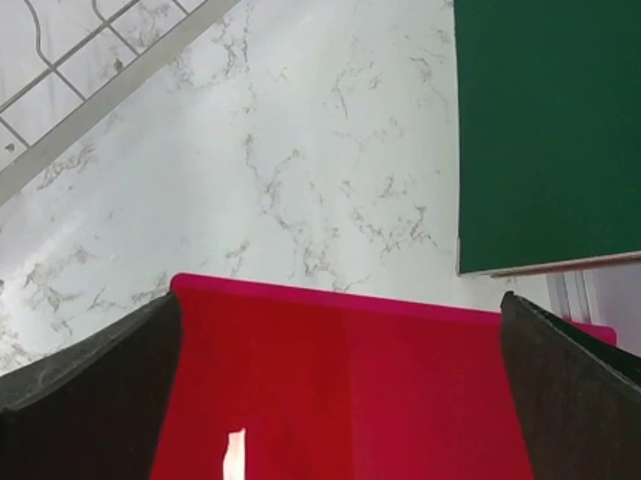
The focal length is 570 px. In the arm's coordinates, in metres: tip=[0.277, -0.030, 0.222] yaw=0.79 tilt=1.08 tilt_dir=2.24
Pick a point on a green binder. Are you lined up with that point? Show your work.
Green binder: pixel (622, 71)
Spot straight below the gripper: (266, 331)
Gap right in the picture ≈ 0.155 m
Gap up in the picture ≈ 0.119 m
Picture right, in the arm's axes = (cos(yaw), sin(yaw)) = (cos(0.79), sin(0.79)) = (0.704, 0.710)
Picture up, in the arm's axes = (-sin(yaw), cos(yaw)) = (-0.710, 0.704)
Move = gap right × picture right + gap up × picture up = 0.155 × (0.704, 0.710) + 0.119 × (-0.710, 0.704) = (0.025, 0.194) m
Target = tip + move = (0.277, -0.030) + (0.025, 0.194) = (0.302, 0.164) m
Length of the move = √(0.025² + 0.194²) = 0.196 m
Lined up (within 0.02 m)? 0.196 ≥ 0.02, so no
